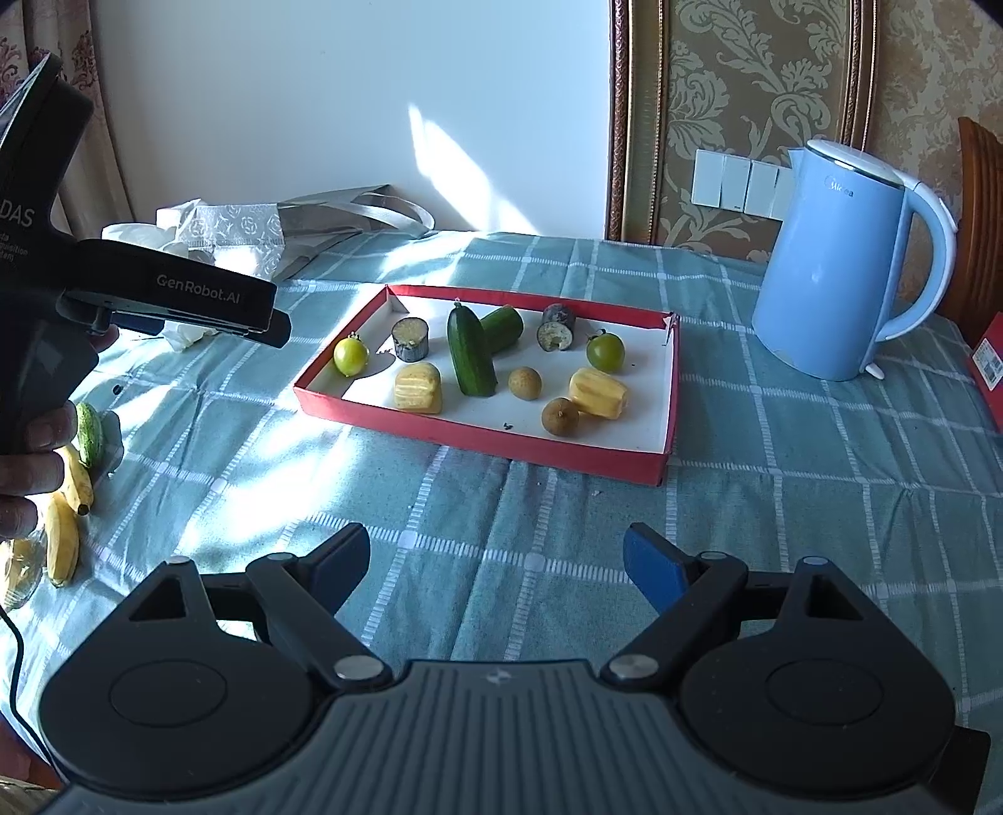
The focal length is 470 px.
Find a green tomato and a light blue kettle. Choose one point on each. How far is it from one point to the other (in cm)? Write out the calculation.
Green tomato: pixel (603, 352), depth ≈ 40.5 cm
Light blue kettle: pixel (823, 306), depth ≈ 37.3 cm
Offset across the image ≈ 23.4 cm
Depth offset = 40.5 - 37.3 = 3.2 cm
Straight-line distance = √(offset across the image² + depth offset²) = √(23.4² + 3.2²) = 23.6 cm
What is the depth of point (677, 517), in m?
0.311
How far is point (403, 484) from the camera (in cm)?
34.4
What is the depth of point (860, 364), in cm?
39.1
